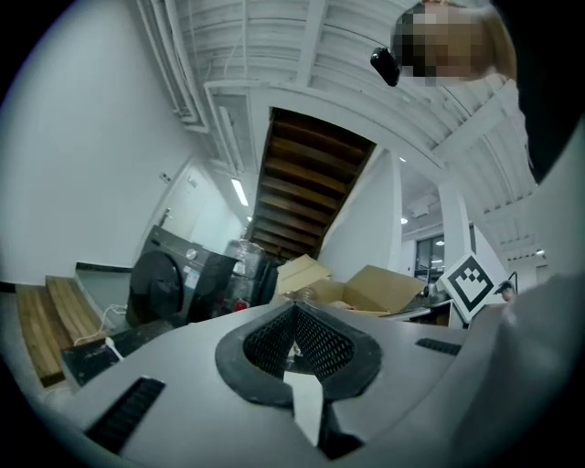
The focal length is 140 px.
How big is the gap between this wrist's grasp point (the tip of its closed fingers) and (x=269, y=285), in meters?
2.36

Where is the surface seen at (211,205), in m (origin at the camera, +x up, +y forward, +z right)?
(0.656, 2.981, -1.942)

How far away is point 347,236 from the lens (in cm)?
173.7

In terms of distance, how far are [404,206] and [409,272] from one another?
3324 mm

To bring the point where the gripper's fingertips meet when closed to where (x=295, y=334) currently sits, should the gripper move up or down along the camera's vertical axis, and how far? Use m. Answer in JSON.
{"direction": "down", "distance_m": 0.026}

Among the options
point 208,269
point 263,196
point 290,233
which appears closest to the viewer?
point 208,269

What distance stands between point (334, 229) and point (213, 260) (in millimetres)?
1974

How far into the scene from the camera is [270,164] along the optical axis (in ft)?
5.63

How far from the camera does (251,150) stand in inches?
74.89

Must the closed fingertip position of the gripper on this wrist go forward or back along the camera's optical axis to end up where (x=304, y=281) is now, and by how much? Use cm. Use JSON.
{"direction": "forward", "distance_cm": 48.7}

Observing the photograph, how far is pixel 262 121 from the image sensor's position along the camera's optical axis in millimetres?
1334

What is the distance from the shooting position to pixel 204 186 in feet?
8.18

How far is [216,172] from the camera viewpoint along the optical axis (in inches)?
101.73

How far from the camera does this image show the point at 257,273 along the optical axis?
1.66 m

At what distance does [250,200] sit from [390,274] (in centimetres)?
351.0

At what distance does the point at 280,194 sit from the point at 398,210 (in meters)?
1.57

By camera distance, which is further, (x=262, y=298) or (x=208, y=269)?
(x=262, y=298)

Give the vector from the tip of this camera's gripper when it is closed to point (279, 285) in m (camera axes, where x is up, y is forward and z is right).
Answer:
(-0.221, 0.576, -0.080)

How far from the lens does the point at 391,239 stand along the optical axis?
926 millimetres

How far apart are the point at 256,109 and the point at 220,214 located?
2.99 metres

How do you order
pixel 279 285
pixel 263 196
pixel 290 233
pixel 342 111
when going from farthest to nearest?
pixel 290 233, pixel 263 196, pixel 342 111, pixel 279 285

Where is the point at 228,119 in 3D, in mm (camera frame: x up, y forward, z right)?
(1396, 1322, -788)

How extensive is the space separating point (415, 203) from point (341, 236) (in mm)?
5344

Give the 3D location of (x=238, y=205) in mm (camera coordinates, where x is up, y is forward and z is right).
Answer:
(842, 4008, -1680)

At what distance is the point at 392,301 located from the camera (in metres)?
0.60

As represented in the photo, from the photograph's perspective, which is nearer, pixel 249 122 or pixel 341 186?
pixel 249 122

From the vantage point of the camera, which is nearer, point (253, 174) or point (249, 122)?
point (249, 122)
